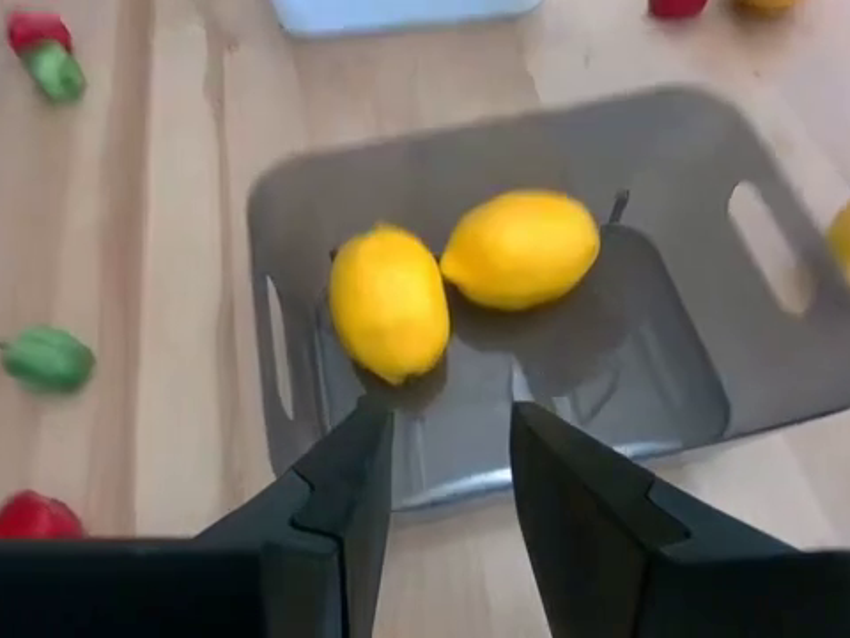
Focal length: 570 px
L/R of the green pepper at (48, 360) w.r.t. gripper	left
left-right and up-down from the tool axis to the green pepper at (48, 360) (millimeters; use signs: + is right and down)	-174, 52
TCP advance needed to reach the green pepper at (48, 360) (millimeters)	140
